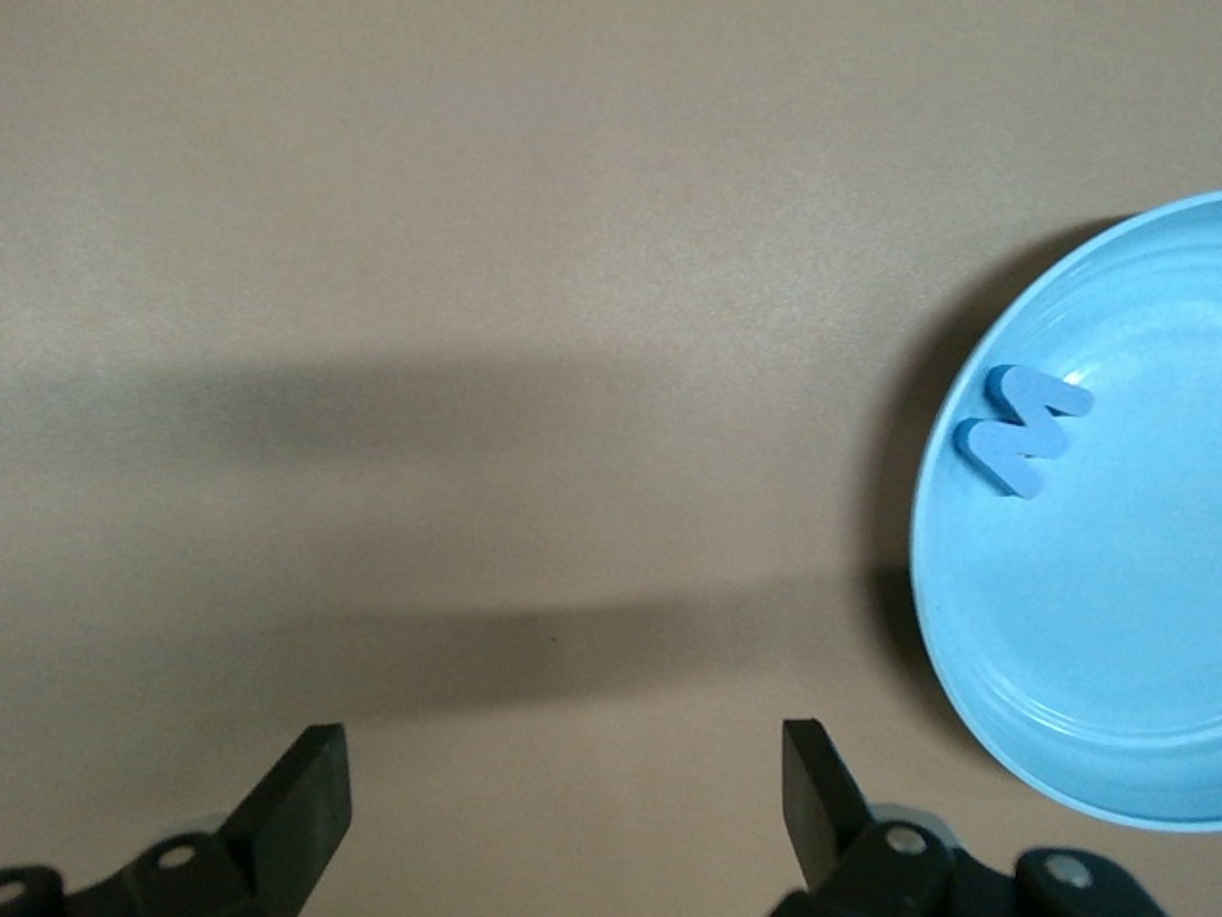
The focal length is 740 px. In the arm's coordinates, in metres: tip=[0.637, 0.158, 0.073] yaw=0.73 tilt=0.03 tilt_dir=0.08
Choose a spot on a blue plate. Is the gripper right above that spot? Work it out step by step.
Blue plate: at (1066, 516)
Spot straight below the gripper: (572, 614)
Offset right in the picture: about 0.162 m
Offset up in the picture: about 0.028 m
Picture right, in the arm's axes = (cos(yaw), sin(yaw)) = (cos(0.73), sin(0.73)) = (0.745, 0.667)
Picture up, in the arm's axes = (-sin(yaw), cos(yaw)) = (-0.667, 0.745)
Move = offset right * picture right + offset up * picture up = 0.162 * (0.745, 0.667) + 0.028 * (-0.667, 0.745) = (0.102, 0.129) m
Target = tip + move = (0.637, 0.158) + (0.102, 0.129) = (0.739, 0.287) m
Distance to move = sqrt(0.102^2 + 0.129^2) = 0.164 m
Lined up (within 0.02 m)? 0.164 >= 0.02, so no
